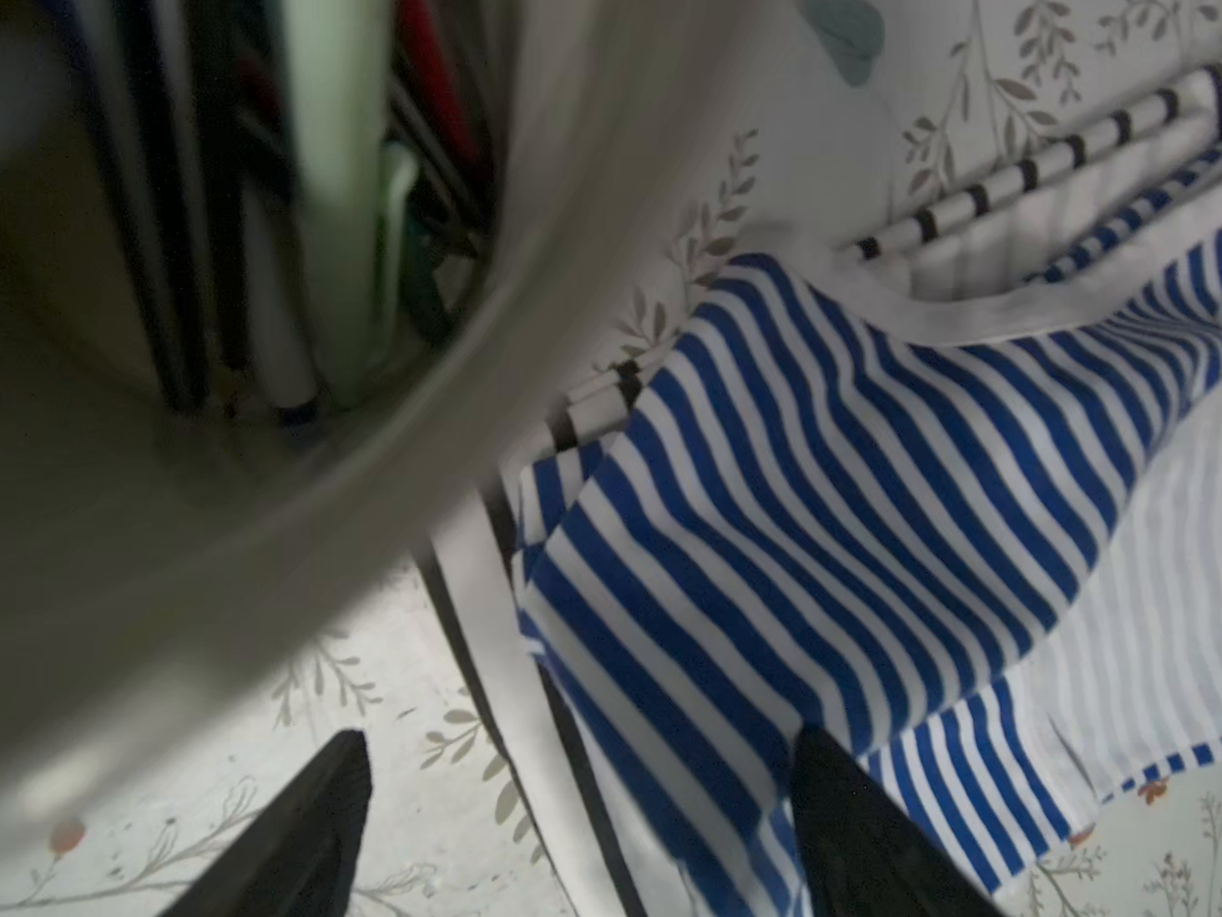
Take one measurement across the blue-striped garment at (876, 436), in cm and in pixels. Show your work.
Real size ≈ 11.1 cm
Edge pixels: (699, 307), (1080, 586)
Size in the image = √((1080 - 699)² + (586 - 307)²) = 472 px
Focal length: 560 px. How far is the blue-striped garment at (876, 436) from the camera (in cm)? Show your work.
Depth = focal length × real size / size in the image = 560 × 11.1 / 472 = 13.2 cm
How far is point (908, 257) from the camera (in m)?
0.150
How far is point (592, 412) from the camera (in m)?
0.133
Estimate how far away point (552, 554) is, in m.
0.122
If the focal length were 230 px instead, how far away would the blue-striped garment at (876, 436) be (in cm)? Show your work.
Depth = focal length × real size / size in the image = 230 × 11.1 / 472 = 5.4 cm
